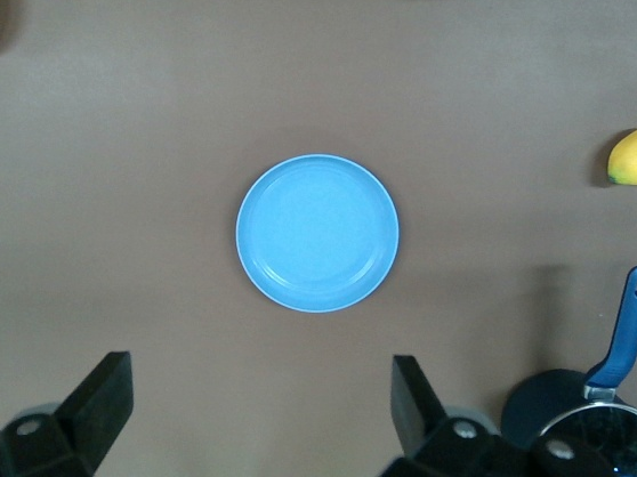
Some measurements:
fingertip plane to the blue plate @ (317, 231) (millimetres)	393
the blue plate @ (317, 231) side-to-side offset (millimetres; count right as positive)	43
